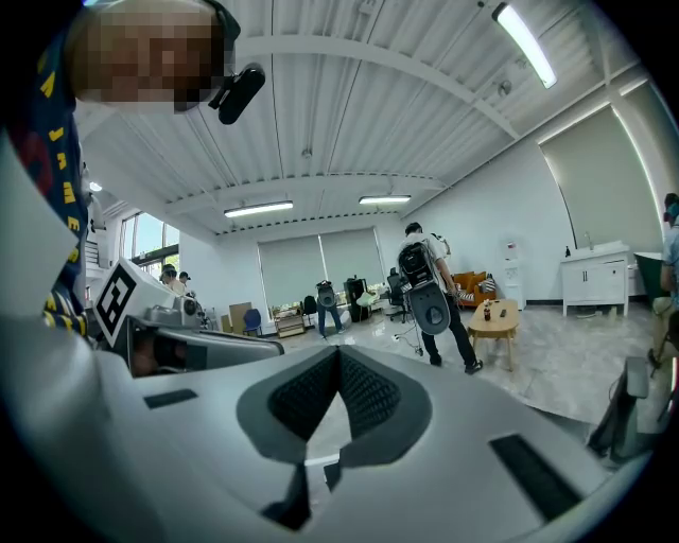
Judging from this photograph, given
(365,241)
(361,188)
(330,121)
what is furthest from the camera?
(365,241)

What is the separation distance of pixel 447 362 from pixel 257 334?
3975 mm

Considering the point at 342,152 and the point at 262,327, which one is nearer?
the point at 342,152

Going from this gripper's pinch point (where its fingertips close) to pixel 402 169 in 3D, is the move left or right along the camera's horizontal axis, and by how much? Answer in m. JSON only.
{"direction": "right", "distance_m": 1.218}

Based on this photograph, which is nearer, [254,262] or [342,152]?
[342,152]

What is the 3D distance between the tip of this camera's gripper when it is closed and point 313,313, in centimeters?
433.9

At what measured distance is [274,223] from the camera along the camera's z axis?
4104 mm

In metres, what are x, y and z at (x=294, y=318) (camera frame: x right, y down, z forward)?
(-1.176, 1.367, 3.983)

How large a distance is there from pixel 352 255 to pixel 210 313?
4.214 metres

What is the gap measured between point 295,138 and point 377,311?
13.962ft

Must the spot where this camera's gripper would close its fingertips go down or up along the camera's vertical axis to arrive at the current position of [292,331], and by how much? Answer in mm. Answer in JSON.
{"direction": "down", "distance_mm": 1580}

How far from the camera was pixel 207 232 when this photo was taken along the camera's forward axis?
3327 mm

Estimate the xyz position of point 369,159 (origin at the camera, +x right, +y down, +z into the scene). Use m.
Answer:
(0.498, -1.747, 2.277)

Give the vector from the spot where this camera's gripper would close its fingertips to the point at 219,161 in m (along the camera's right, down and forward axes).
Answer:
(-1.583, -1.448, 1.470)

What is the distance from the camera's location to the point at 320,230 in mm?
4598

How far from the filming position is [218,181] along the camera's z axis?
192.8 centimetres

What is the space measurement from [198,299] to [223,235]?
1.867 meters

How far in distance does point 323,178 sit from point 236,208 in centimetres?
157.8

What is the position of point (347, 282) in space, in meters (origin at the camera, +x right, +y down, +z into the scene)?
(0.220, 0.419, 4.172)

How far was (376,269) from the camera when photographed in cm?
484.0

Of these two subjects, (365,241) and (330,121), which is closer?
(330,121)

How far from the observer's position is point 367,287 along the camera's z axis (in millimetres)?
4686

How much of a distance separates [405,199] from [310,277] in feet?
10.359

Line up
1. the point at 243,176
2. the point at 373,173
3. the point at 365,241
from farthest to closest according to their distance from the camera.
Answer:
the point at 365,241
the point at 373,173
the point at 243,176

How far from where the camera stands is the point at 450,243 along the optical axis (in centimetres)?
341.4

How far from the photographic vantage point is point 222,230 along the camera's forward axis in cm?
364.0

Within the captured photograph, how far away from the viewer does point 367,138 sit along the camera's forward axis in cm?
181.2
